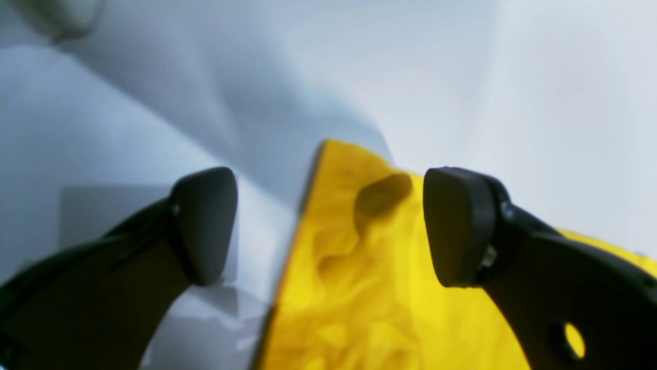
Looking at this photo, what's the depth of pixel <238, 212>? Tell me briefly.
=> Along the camera's viewing axis, pixel <238, 212> is 123 millimeters out.
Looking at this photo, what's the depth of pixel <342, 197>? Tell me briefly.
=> Along the camera's viewing axis, pixel <342, 197> is 130 millimeters out.
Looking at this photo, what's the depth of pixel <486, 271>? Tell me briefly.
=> Along the camera's viewing axis, pixel <486, 271> is 74 millimeters out.
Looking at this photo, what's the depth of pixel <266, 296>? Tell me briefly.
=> Along the camera's viewing axis, pixel <266, 296> is 122 millimeters out.
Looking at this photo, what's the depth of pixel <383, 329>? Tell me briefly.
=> Along the camera's viewing axis, pixel <383, 329> is 127 millimeters out.
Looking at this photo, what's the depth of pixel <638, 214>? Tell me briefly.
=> Along the camera's viewing axis, pixel <638, 214> is 151 millimeters out.
